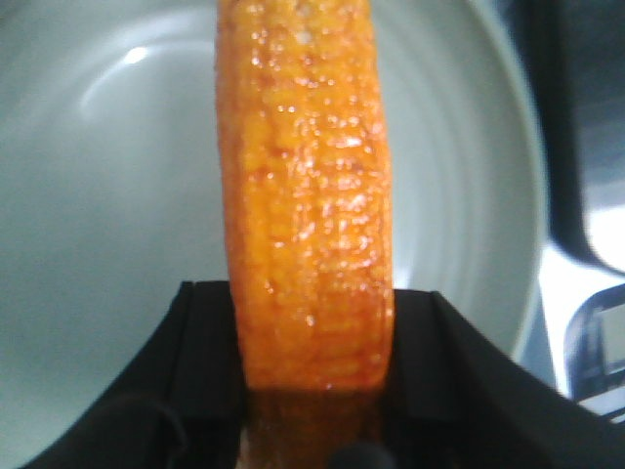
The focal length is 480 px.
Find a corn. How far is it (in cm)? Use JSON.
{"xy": [308, 195], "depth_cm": 8.2}
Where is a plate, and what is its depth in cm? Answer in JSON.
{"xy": [108, 187], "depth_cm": 14.4}
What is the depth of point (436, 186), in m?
0.16
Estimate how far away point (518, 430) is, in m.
0.07
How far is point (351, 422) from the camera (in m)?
0.09
